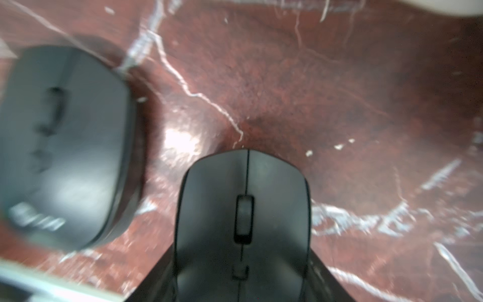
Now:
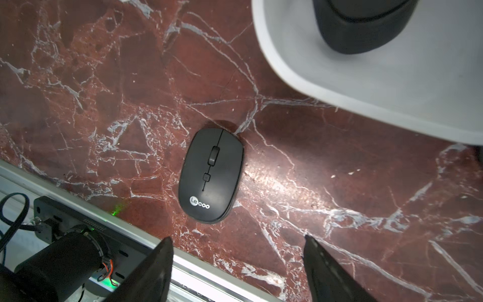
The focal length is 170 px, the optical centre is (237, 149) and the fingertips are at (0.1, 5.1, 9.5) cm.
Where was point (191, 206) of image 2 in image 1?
[18, 228]
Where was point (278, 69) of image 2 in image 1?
out of view
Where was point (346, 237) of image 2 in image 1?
[324, 247]
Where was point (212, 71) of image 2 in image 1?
out of view
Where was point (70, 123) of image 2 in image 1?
out of view
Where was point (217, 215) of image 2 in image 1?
[91, 234]
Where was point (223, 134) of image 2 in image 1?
[81, 60]
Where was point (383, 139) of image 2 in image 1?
[400, 82]
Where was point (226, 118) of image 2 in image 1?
[97, 32]
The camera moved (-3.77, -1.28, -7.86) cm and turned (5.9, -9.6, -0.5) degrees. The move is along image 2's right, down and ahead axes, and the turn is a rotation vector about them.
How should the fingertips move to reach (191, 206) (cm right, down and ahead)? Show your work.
Same point in image 1: (18, 228)
Lens distortion: small
Corrected for the turn = (18, 228) rotated by (-5.9, 9.6, 0.5) degrees = (72, 233)
Disparity in x = 72 - 191 = -119 px
Pixels from centre = 72 - 237 = -165 px
Depth = (focal length · move right - pixels from centre · move ahead) / disparity = (170 · (-3.77) - (-165) · (-7.86)) / (-119) = (-640.9 - 1296.9) / (-119) = -1937.8 / (-119) = 16.3 cm
Right of the camera ≈ -4.5 cm
Down from the camera ≈ 5.1 cm
From the fingertips = (right, down, depth) - fingertips = (-4.5, 5.1, 16.3) - (0.1, 5.1, 9.5) = (-4.6, 0.0, 6.8) cm
Between the fingers? no
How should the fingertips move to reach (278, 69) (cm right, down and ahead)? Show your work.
Same point in image 1: out of view, so can't triangulate
Depth ≈ 9.1 cm
Right of the camera ≈ 2.2 cm
Down from the camera ≈ -4.0 cm
From the fingertips = (right, down, depth) - fingertips = (2.2, -4.0, 9.1) - (0.1, 5.1, 9.5) = (2.1, -9.1, -0.4) cm
Between the fingers? no
